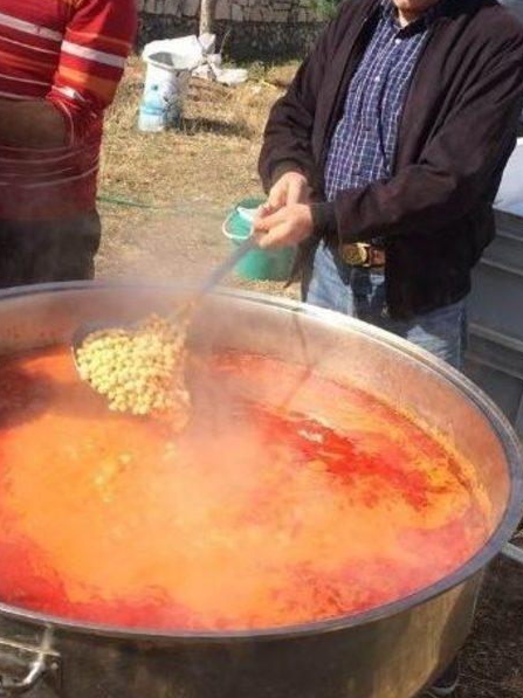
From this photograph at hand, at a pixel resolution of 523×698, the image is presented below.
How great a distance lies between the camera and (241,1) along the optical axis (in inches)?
582

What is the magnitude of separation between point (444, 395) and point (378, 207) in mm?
469

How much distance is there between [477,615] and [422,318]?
4.13 feet

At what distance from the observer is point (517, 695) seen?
2.74 meters

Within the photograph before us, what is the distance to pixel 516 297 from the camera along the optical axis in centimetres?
261

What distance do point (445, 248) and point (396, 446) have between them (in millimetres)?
571

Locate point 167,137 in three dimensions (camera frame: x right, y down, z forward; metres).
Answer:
(-0.94, -2.12, 8.29)

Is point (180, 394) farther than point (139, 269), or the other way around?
point (139, 269)

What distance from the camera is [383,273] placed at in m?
2.30

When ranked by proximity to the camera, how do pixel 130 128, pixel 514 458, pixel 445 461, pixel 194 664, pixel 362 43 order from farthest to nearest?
pixel 130 128, pixel 362 43, pixel 445 461, pixel 514 458, pixel 194 664

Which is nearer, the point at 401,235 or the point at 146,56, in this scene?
the point at 401,235

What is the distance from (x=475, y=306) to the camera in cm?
273

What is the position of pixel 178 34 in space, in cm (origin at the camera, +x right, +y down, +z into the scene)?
(-140, -529, 1387)

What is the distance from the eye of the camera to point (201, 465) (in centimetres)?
184

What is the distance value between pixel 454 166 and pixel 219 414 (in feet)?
2.68

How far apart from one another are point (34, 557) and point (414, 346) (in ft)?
3.18

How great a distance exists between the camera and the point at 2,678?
113cm

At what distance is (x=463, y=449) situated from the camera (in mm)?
1884

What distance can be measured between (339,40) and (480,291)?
3.00 ft

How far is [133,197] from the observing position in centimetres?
662

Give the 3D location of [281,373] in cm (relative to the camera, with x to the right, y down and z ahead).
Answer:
(5, 6, 222)

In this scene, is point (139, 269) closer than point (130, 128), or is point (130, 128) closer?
point (139, 269)

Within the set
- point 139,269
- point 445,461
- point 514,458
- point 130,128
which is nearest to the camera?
point 514,458
